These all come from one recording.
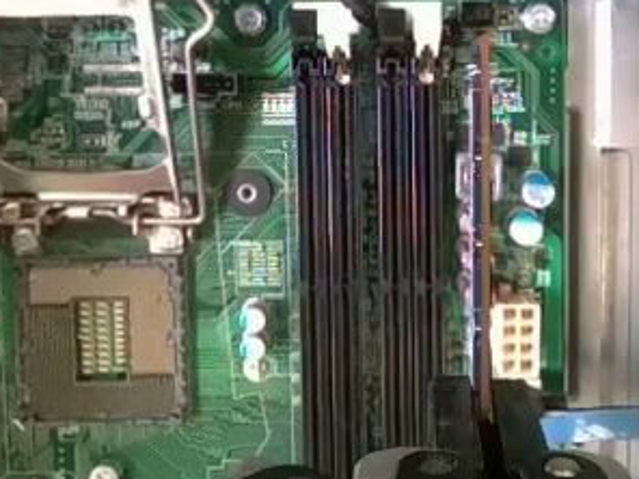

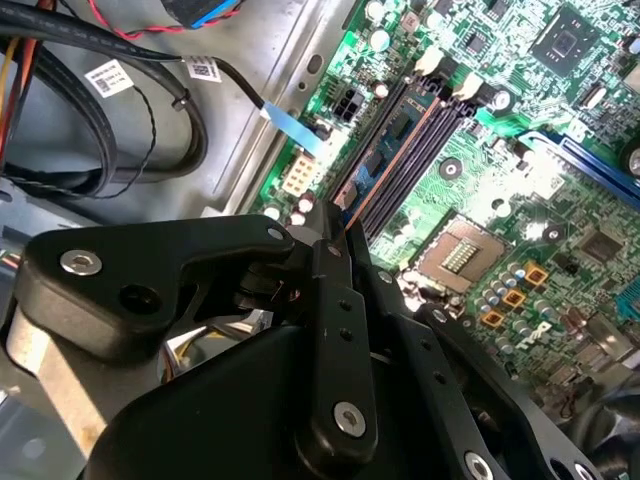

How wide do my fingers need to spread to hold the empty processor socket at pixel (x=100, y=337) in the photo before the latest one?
4.0 centimetres
